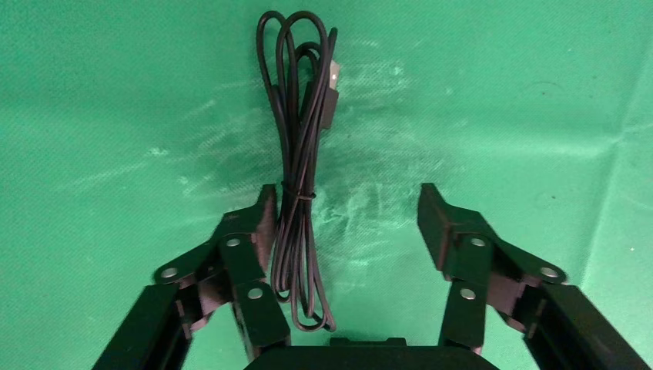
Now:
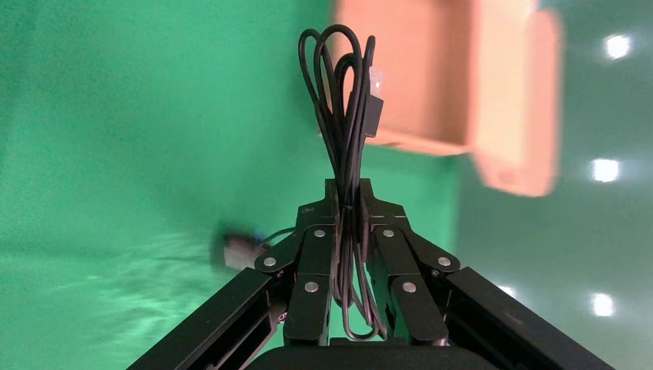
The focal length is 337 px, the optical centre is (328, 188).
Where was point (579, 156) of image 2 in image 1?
out of view
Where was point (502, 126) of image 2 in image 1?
out of view
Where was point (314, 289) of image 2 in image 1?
on the gripper
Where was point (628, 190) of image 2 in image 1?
out of view
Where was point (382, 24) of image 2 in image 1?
out of view
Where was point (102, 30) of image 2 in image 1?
out of view
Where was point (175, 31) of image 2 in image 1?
out of view
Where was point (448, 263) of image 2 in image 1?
on the gripper
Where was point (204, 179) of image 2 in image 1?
out of view
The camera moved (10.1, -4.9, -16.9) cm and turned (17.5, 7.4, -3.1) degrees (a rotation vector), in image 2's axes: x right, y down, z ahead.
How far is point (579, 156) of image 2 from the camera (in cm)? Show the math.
Match in image 1: out of view, so can't triangulate
Depth by eye ≈ 49.6 cm
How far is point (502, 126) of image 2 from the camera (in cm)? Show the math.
Match in image 1: out of view, so can't triangulate
Depth by eye ≈ 44.2 cm
